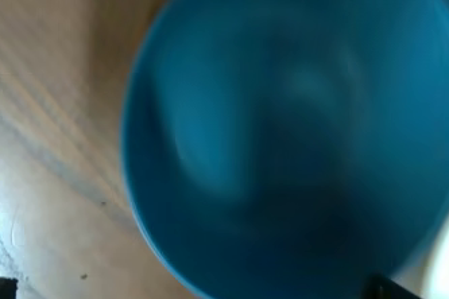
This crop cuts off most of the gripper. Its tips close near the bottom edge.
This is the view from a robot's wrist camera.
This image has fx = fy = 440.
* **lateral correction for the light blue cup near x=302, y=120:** right
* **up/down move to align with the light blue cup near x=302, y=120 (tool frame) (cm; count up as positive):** -2.6
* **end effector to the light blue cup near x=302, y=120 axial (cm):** 16.1
